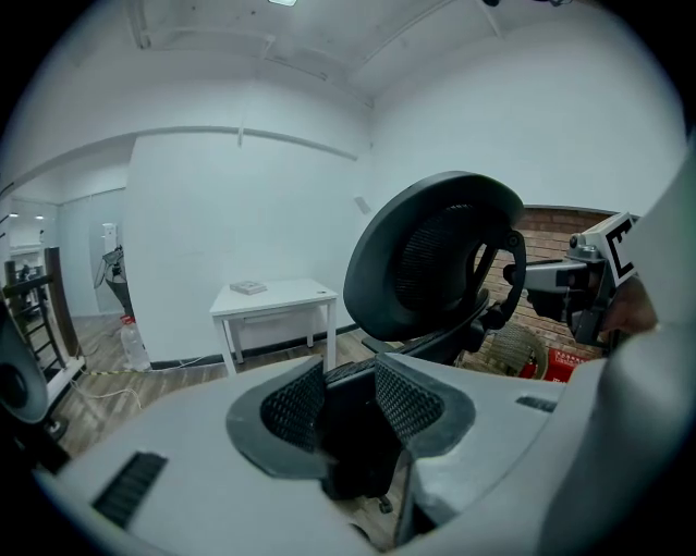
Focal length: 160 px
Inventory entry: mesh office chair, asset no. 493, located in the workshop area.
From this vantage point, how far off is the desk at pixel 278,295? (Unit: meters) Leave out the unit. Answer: 1.08
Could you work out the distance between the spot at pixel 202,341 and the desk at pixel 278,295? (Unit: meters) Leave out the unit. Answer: 1.01
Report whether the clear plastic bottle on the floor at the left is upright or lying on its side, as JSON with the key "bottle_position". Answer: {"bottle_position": "upright"}
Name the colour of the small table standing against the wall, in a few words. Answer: The table is white.
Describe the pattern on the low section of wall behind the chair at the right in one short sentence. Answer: It has a brick pattern.
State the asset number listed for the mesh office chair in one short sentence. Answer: The mesh office chair's asset number is 493.
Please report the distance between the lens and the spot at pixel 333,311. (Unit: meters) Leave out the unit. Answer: 1.21
